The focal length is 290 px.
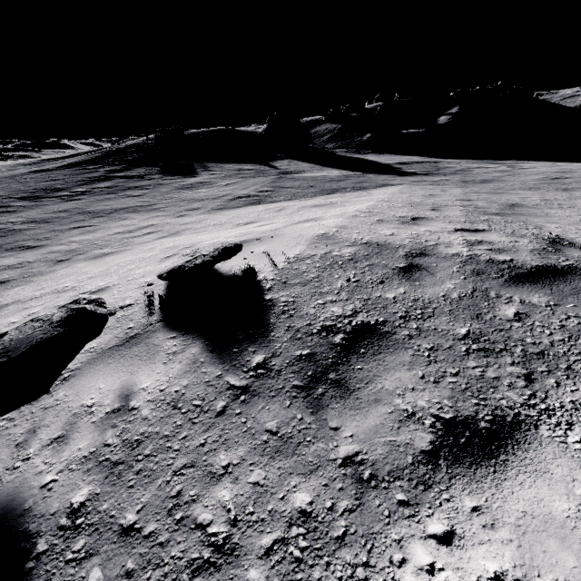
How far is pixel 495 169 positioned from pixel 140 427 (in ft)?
70.1

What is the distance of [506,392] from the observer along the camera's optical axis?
199 cm

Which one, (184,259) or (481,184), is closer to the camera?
(184,259)

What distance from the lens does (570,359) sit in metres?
2.18

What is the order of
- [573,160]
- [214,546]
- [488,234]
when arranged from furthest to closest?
[573,160], [488,234], [214,546]

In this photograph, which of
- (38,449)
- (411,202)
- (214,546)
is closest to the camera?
(214,546)

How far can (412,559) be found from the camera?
50.9 inches

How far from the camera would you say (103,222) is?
11.0 meters

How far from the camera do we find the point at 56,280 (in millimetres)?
5867

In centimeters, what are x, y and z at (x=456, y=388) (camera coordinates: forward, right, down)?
(204, 116, 69)

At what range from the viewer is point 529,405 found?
189 centimetres

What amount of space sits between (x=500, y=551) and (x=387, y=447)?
0.61 metres

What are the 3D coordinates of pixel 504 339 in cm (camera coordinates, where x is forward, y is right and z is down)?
(239, 176, 41)

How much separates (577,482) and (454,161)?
28.2m

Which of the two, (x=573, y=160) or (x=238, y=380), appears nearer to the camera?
(x=238, y=380)

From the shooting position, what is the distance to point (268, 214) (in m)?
8.24

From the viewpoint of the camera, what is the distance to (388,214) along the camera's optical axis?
594 centimetres

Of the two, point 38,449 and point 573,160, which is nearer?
point 38,449

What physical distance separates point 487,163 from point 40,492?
25961mm

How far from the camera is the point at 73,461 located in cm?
179

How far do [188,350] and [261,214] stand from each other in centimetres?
647

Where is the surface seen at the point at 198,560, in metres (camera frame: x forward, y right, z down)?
(1.36, -0.43, 1.27)

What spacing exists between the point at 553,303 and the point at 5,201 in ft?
69.8
